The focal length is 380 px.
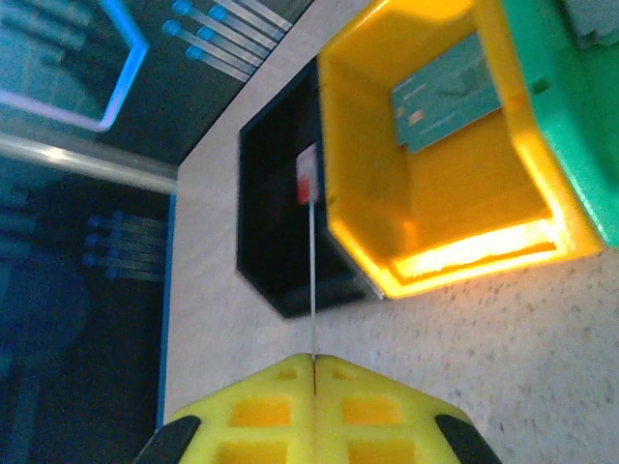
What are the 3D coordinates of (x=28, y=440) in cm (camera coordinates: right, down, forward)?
(-39.9, 28.9, 53.0)

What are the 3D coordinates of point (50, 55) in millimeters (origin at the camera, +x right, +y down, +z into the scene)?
(-359, -249, 517)

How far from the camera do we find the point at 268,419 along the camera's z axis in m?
0.072

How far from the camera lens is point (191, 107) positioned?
62.8 cm

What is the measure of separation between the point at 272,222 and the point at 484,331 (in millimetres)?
195

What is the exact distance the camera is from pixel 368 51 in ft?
0.879

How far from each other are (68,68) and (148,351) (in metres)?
0.469

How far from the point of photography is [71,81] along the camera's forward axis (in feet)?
1.836

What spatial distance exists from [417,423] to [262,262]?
26.9cm

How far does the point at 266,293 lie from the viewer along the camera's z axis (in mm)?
315

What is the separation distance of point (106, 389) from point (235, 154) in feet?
1.422

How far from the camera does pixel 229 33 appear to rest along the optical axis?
0.501 metres

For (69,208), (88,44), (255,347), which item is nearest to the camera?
(255,347)

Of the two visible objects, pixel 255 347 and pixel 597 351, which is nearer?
pixel 597 351

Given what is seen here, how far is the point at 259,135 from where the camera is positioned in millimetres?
355

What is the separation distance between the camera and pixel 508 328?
21.5cm

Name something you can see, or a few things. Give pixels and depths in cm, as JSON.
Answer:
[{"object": "green bin", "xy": [566, 135], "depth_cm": 14.1}, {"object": "black bin", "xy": [280, 243], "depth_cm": 34.2}]

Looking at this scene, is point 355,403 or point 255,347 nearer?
point 355,403
